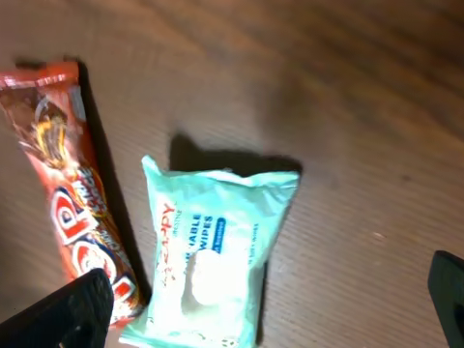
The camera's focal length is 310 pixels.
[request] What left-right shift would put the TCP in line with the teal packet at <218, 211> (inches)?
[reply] 0.9 inches left
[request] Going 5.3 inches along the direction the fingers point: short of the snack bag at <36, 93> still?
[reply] nope
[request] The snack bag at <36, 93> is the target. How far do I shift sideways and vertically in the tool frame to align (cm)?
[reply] 12.7 centimetres left, 3.9 centimetres up
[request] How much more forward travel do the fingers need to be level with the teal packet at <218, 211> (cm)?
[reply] 6.9 centimetres
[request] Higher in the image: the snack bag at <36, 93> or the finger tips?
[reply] the snack bag at <36, 93>
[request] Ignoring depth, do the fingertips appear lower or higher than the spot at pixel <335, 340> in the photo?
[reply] higher
